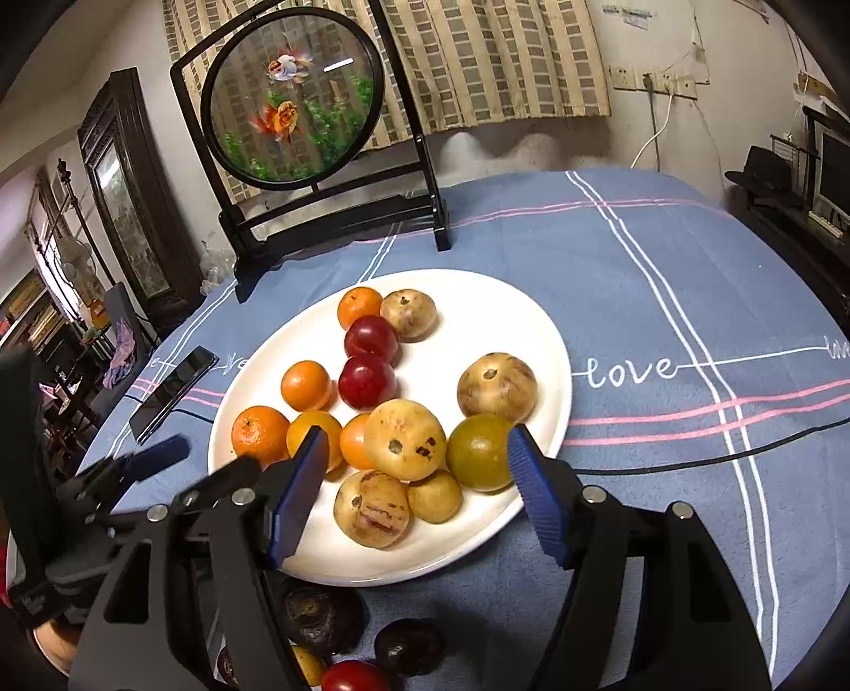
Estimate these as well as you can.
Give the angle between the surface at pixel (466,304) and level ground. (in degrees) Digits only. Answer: 36
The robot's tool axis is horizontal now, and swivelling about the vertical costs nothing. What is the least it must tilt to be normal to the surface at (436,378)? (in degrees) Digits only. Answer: 88
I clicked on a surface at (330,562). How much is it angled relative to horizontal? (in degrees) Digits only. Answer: 52
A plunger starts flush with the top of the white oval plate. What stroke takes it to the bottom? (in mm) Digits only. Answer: 31
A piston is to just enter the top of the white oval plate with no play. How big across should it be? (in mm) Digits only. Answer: 251
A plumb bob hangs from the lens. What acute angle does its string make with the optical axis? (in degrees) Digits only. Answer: 50
